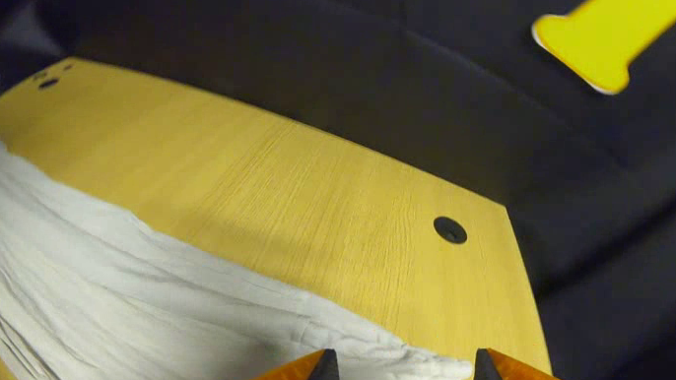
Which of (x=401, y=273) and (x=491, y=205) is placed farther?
(x=491, y=205)

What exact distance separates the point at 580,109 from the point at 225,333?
519mm

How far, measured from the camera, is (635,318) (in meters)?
0.329

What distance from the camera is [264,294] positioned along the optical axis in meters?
0.261

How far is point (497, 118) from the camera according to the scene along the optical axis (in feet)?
1.313

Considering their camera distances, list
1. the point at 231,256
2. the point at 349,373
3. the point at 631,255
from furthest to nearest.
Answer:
the point at 631,255, the point at 231,256, the point at 349,373

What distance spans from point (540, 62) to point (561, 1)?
0.102 m

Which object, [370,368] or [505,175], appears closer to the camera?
[370,368]

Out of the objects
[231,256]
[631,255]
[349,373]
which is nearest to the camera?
[349,373]

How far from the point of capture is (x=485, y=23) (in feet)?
0.946

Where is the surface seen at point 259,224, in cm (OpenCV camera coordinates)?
(-8.7, 4.1, 33.8)

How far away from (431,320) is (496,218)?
311 millimetres

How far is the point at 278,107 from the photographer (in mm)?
508

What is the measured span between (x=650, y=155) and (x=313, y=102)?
58.2 centimetres

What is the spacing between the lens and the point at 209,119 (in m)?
0.487

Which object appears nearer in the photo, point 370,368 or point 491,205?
point 370,368

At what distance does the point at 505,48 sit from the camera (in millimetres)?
308

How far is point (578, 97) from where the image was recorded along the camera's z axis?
322mm

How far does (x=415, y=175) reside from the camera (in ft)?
1.755

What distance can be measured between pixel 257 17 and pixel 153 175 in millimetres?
263

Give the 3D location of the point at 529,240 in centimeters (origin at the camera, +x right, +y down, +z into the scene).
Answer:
(39.0, 11.4, 55.1)

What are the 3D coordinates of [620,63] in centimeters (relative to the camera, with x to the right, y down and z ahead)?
(34.3, -20.6, 25.3)

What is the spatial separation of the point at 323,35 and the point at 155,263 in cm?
34.6
